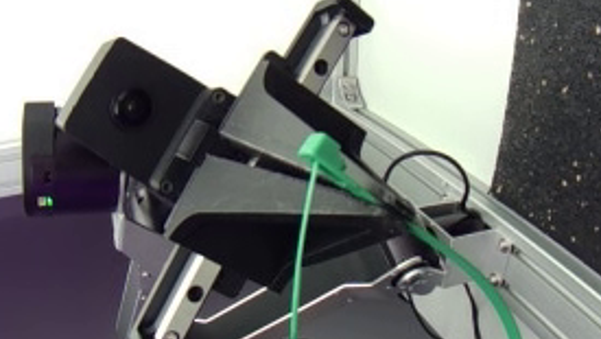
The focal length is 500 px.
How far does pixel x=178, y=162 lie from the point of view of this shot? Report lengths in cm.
~18.2cm
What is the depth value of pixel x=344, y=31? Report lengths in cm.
~19.8cm
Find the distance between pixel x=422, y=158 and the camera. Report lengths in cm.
~58.2cm
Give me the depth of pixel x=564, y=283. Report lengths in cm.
~37.2cm
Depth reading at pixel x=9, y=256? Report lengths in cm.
~200.4cm
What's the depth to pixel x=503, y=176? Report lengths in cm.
~46.8cm
